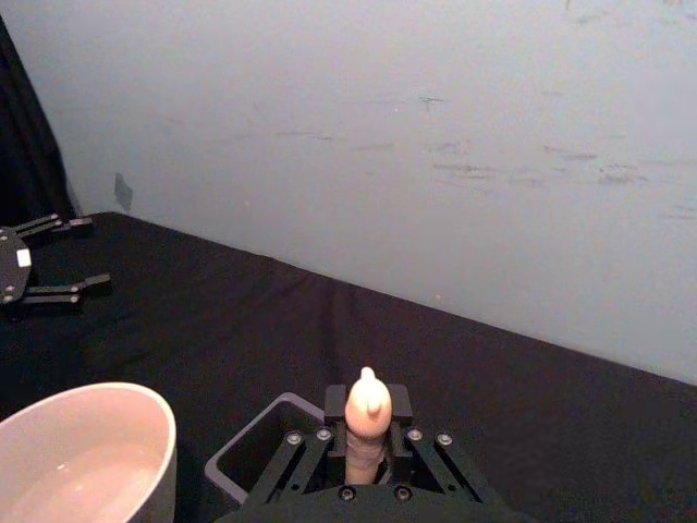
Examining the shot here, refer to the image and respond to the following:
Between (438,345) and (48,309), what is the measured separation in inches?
13.23

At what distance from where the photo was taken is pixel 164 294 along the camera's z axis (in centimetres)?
53.9

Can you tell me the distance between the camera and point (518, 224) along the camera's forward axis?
0.390m

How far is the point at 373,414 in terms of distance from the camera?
0.447 feet

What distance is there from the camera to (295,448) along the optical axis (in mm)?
126

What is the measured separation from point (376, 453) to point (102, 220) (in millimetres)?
797

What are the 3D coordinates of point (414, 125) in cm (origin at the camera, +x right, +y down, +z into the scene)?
(6.5, -12.9, 40.7)

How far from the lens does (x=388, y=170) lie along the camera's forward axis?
0.444 m

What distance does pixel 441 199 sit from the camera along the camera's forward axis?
0.424m

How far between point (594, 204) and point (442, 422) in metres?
0.215

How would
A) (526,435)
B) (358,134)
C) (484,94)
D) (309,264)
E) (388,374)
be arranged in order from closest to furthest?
(526,435)
(484,94)
(388,374)
(358,134)
(309,264)

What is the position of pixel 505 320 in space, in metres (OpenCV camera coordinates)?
(0.164, 0.061, 0.440)

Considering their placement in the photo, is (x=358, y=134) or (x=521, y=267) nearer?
(x=521, y=267)

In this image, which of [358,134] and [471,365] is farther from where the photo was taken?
[358,134]

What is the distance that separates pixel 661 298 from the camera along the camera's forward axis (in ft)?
1.140

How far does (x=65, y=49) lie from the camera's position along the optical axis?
0.693 meters

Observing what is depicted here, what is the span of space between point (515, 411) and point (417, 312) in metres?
0.152
